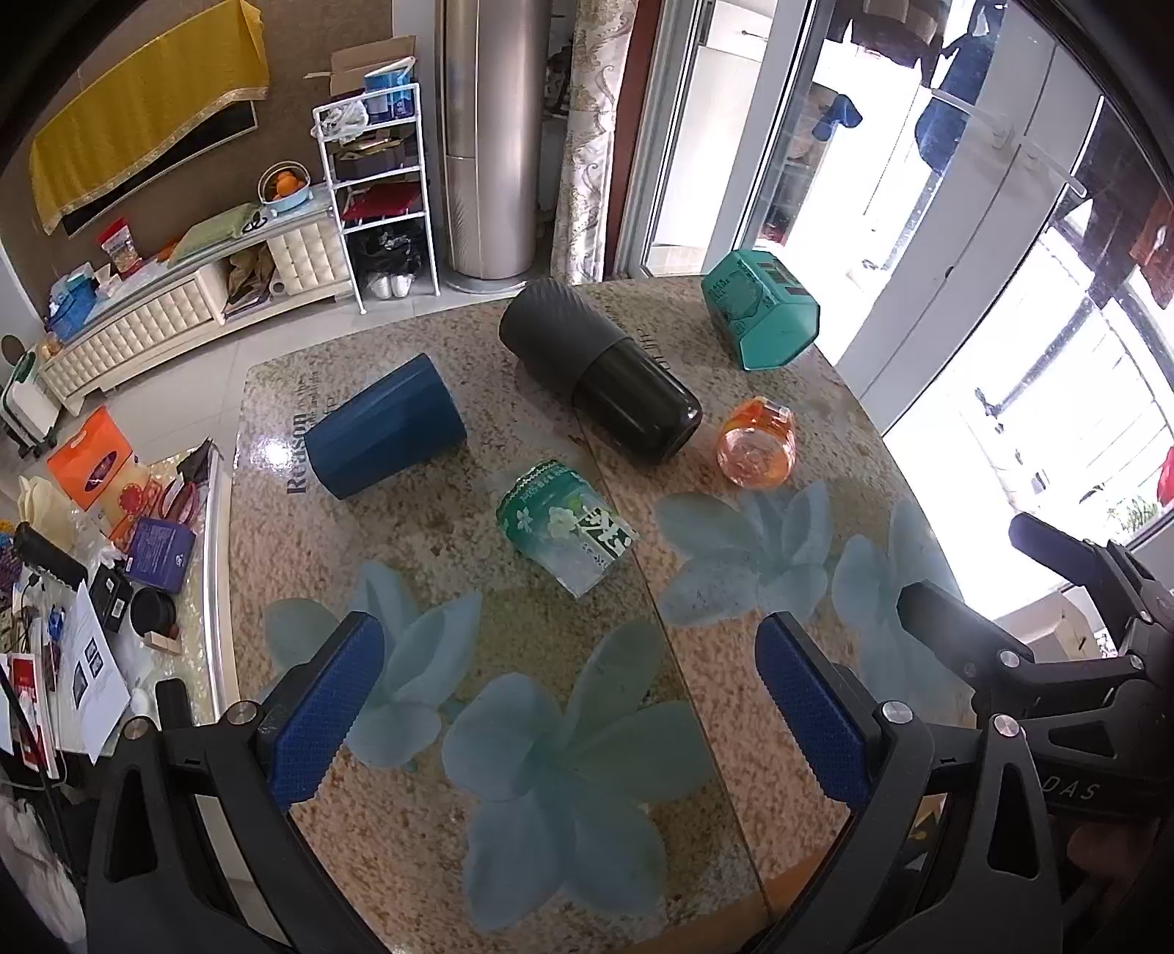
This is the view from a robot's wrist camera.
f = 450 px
Where would you grab the dark blue cup, its left or right side, to pull it in toward the middle of the image?
(A) left
(B) right
B
Which way, right or left, should the robot turn its wrist to bring the dark blue cup to the middle of the picture?
(A) left
(B) right
A
